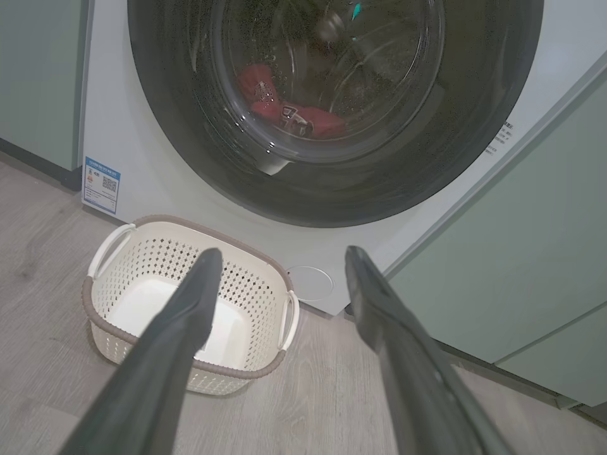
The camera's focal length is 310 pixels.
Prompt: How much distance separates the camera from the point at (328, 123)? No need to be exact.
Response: 572 mm.

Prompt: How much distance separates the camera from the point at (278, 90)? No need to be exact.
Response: 559 mm.

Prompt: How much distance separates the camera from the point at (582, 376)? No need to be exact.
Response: 833 mm.

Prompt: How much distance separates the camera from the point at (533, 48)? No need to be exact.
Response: 357 mm.

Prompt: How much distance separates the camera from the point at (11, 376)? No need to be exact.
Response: 412 mm.

